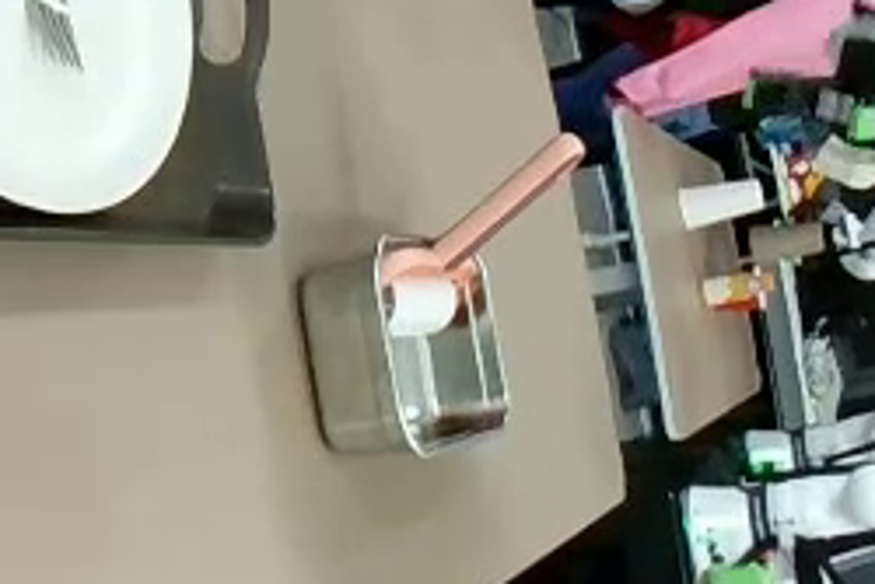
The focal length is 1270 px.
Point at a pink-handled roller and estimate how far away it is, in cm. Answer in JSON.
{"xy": [446, 260], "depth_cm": 75.4}
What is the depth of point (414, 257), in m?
0.734
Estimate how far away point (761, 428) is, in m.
3.073
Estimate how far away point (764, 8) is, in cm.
207.7
